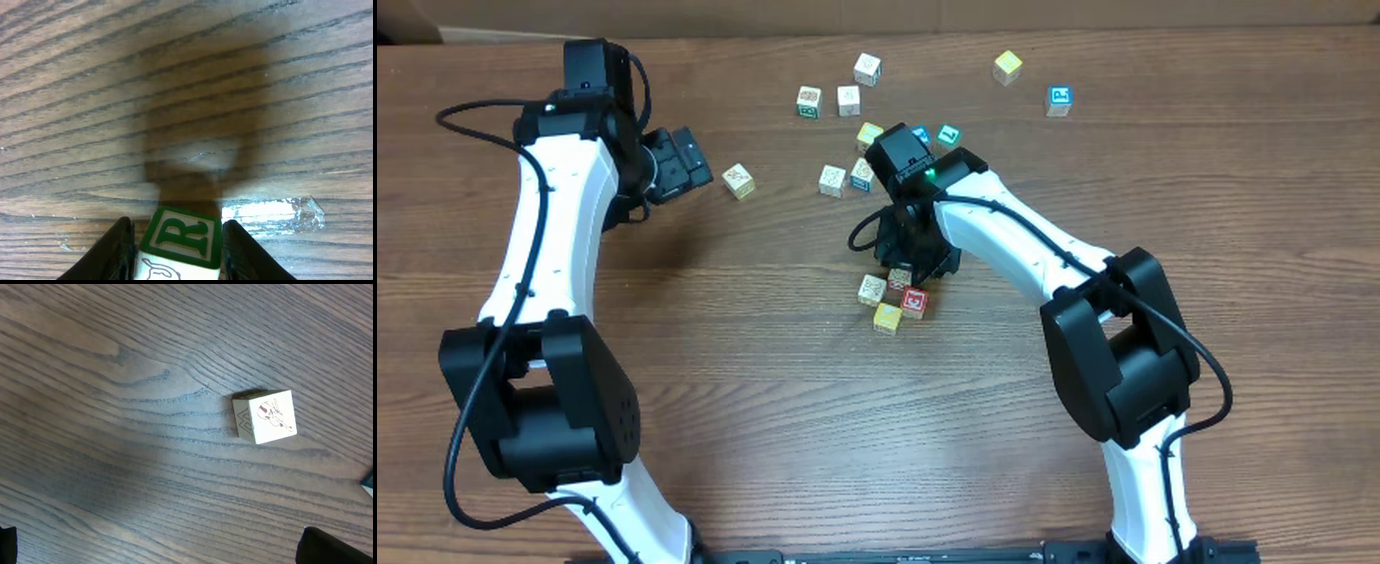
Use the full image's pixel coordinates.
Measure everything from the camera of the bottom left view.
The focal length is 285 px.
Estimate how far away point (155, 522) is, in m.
0.23
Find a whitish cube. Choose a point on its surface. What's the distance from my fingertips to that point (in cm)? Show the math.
Where the fingertips would meet: at (143, 542), depth ~ 9.5 cm
Whitish cube: at (265, 416), depth ~ 18.9 cm
Ahead = object depth - fingertip depth = 18.9 - 9.5 = 9.4 cm
Right of the fingertips ~ 8.0 cm
Down from the fingertips ~ -5.1 cm
Straight-line distance = sqrt(ahead**2 + right**2 + down**2) = sqrt(9.4**2 + 8.0**2 + (-5.1)**2) = 13.4 cm
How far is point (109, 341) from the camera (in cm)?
20.1
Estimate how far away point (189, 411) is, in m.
0.21
